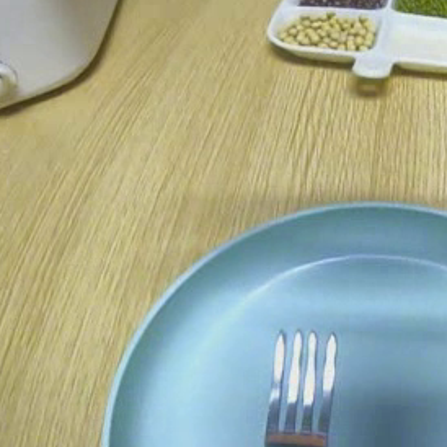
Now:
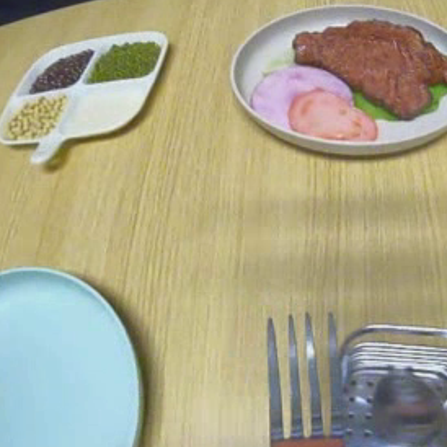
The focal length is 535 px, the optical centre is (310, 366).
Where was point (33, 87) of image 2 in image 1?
[307, 2]
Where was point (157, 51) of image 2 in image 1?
out of view
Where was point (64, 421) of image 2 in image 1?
out of view
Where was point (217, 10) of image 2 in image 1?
out of view
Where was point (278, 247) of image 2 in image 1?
out of view
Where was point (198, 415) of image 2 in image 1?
out of view
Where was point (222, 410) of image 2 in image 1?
out of view
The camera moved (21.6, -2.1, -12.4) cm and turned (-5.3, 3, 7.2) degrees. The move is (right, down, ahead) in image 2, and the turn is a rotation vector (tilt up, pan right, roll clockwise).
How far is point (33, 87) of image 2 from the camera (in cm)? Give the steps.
In image 1: (307, 2)
Lens distortion: too large to triangulate
Depth ≈ 41.0 cm
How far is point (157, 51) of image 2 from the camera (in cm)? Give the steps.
In image 1: out of view, so can't triangulate
Depth ≈ 40.4 cm
